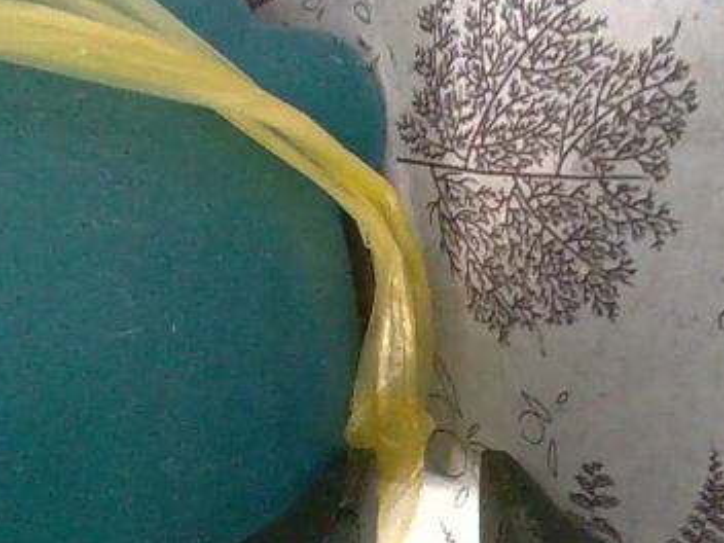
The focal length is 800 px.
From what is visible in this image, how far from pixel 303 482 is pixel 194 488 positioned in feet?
0.07

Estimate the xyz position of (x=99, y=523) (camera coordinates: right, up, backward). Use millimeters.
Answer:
(-36, -35, -111)

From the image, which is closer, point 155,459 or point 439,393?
point 155,459

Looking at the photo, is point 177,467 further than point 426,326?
No

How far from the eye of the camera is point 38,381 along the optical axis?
106mm

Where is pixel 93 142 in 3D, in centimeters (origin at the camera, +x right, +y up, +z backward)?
(-3.6, 1.7, -11.5)

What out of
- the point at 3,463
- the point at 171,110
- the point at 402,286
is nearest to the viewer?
the point at 3,463

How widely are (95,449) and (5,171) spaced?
0.124 ft

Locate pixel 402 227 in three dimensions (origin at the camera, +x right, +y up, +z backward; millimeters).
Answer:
(8, 8, -148)

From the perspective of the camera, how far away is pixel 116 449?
113mm

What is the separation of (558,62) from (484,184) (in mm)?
24

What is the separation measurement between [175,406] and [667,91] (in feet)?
0.27

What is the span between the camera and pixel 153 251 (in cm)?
11.9

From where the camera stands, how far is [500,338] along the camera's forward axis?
14.1 cm

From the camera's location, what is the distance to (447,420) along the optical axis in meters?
0.16

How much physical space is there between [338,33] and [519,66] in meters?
0.05

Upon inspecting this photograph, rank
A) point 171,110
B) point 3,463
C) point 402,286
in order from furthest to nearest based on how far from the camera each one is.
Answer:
point 402,286
point 171,110
point 3,463

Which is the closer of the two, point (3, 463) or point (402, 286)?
point (3, 463)

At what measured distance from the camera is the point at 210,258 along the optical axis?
126mm

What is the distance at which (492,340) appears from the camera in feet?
0.47

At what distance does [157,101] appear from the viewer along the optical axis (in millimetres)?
123

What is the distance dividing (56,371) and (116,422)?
0.01 meters

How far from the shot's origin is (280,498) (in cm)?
13.4
